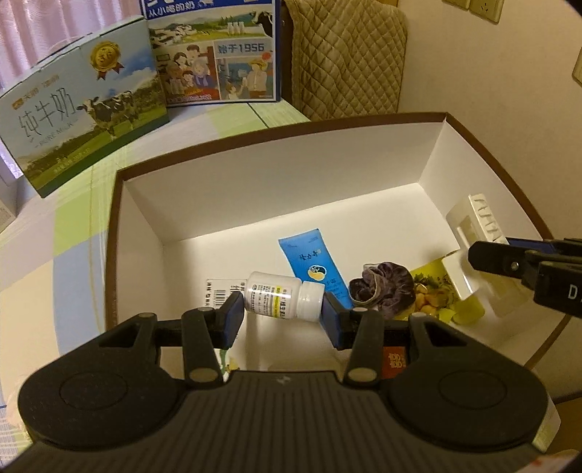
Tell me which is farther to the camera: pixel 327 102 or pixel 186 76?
pixel 327 102

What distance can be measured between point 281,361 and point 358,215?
0.181m

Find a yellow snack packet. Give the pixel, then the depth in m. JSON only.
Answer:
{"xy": [433, 291], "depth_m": 0.234}

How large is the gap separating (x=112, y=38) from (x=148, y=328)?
392mm

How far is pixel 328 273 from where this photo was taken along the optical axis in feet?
0.845

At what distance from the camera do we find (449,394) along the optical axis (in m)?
0.046

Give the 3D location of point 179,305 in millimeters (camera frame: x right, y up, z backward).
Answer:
(-101, -71, -242)

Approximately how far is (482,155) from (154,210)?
1.087 ft

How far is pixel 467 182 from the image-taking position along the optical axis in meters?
0.249

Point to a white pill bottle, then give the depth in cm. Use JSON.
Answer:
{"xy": [284, 300], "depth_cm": 14.9}

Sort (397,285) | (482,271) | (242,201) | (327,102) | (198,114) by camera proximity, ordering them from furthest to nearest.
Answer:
(327,102) → (198,114) → (242,201) → (397,285) → (482,271)

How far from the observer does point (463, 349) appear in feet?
0.201

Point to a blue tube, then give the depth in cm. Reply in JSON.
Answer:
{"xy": [309, 262], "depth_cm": 26.6}

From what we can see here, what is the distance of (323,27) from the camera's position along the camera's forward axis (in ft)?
1.516

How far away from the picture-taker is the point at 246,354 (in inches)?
8.52

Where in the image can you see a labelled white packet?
(222, 295)

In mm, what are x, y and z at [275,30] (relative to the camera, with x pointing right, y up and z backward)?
(-14, 310, -334)

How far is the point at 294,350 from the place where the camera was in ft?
0.721

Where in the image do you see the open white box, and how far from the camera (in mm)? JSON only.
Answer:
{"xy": [291, 189], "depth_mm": 273}

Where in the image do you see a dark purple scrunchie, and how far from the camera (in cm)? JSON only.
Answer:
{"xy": [382, 286], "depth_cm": 22.2}

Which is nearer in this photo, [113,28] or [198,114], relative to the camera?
[113,28]

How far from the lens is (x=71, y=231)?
290 mm

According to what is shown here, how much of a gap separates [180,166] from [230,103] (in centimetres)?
30.1
